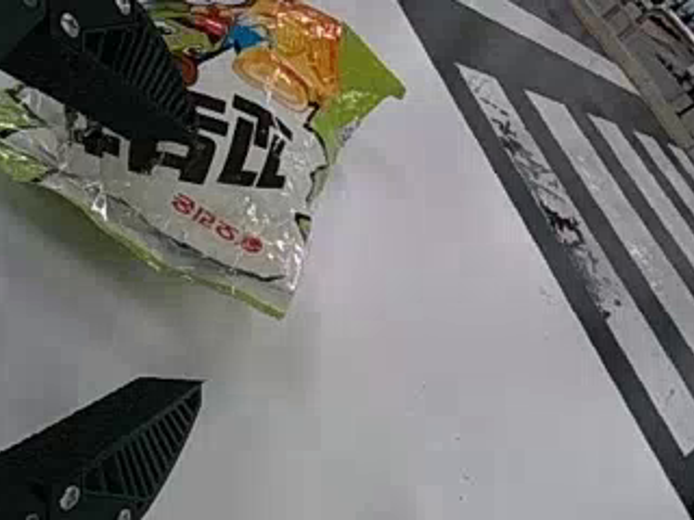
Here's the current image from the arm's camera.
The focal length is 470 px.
- deeper of the point at (515, 421) and the point at (549, 167): the point at (549, 167)
- depth to the point at (569, 475): 31.1 cm
- nearest to cam (the point at (671, 222)|the point at (640, 378)): the point at (640, 378)
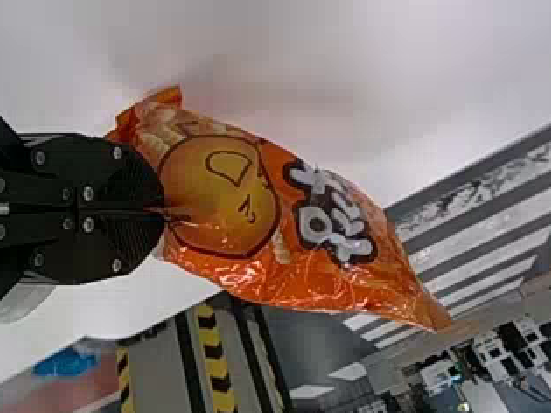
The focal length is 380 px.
- deeper of the point at (341, 343) and the point at (233, 310): the point at (341, 343)
- depth to the point at (226, 336): 251.8 cm
- nearest to cam (the point at (79, 90)|the point at (534, 310)): the point at (79, 90)
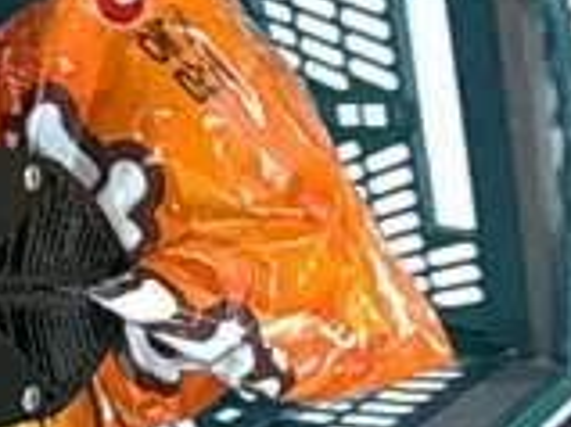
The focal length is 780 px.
- deeper of the point at (558, 231) and the orange bag seen at (228, 130): the point at (558, 231)
- depth to the point at (450, 202): 36.3 cm
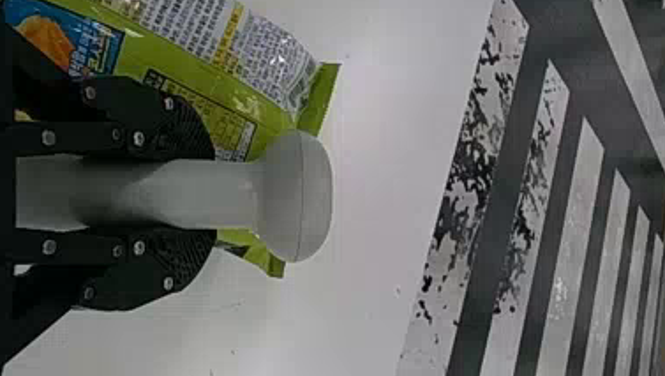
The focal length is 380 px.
- deeper of the point at (650, 274) and the point at (383, 180): the point at (650, 274)
- depth to the point at (364, 223): 37.8 cm
